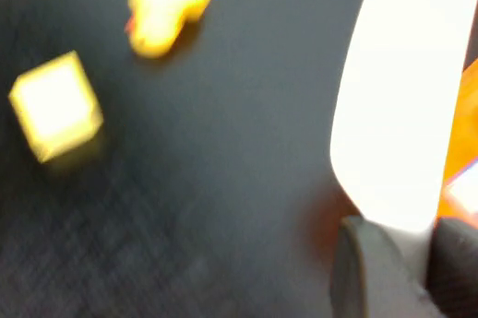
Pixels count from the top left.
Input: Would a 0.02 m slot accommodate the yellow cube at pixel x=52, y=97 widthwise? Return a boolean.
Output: false
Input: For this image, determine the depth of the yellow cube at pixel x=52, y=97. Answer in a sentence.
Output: It's 0.337 m away.
